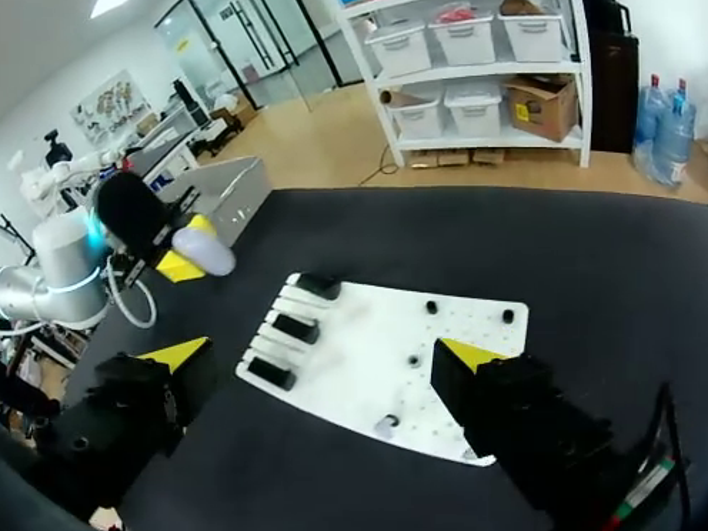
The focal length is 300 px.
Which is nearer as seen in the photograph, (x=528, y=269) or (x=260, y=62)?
(x=528, y=269)

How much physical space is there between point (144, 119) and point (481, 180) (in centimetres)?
440.9

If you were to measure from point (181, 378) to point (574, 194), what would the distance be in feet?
1.46

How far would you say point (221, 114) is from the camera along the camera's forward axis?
3.44m

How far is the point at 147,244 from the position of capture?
269 millimetres

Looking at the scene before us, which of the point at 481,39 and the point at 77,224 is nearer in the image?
the point at 77,224

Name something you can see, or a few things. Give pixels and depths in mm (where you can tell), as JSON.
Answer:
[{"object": "board", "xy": [380, 377], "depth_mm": 278}, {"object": "box", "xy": [233, 184]}]

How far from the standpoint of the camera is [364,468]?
0.23 m

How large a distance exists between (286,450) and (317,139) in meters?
2.61

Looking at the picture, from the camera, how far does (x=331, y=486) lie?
8.89 inches

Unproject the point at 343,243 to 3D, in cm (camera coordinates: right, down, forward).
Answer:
(-1.5, -3.1, 42.6)

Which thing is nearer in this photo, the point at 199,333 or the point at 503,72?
the point at 199,333

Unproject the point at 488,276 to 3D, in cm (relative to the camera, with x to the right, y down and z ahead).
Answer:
(14.8, 1.4, 31.0)

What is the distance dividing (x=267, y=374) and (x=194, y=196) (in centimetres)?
21.5

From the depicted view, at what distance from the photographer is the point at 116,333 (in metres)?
0.49

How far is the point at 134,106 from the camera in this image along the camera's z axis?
3092 millimetres

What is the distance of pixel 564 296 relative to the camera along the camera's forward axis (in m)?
0.26

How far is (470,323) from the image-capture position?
0.917 feet
